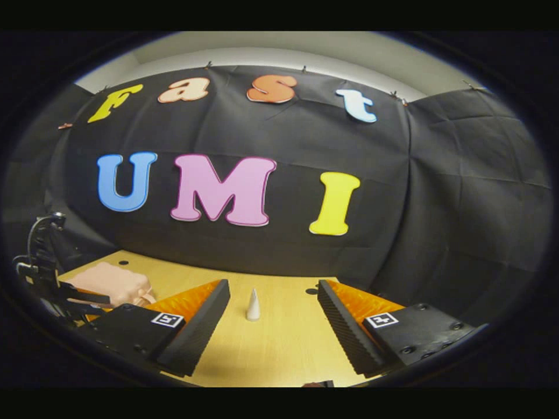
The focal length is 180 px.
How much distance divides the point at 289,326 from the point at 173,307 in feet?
1.572

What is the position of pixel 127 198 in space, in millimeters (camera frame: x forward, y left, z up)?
(537, 659, 75)

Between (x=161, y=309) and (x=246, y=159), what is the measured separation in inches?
21.97

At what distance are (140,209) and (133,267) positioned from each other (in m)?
0.319

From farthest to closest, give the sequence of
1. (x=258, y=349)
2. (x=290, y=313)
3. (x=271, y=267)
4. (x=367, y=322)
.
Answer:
1. (x=271, y=267)
2. (x=290, y=313)
3. (x=258, y=349)
4. (x=367, y=322)

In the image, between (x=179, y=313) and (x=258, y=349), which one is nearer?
(x=179, y=313)

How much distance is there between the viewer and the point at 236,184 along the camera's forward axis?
575 millimetres

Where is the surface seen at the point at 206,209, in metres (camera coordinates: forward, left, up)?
(0.586, 0.257, 0.005)

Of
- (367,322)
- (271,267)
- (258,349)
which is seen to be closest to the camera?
(367,322)

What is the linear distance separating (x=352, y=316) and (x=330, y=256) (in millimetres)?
645

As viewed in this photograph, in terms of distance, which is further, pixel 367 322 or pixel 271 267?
pixel 271 267

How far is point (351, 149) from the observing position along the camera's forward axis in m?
0.588

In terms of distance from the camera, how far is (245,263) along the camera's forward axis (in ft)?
2.181

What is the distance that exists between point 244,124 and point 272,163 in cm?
19.5

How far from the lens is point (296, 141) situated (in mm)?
570

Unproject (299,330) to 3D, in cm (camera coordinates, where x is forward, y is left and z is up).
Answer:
(39.6, -6.3, -40.0)

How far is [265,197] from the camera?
599 millimetres

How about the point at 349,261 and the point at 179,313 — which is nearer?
the point at 179,313

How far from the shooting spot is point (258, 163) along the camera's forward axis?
56.9 centimetres

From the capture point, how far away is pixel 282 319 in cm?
44.6

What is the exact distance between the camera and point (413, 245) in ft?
1.832

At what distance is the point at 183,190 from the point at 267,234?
36.1 centimetres

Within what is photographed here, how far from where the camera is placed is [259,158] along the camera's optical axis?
22.35 inches
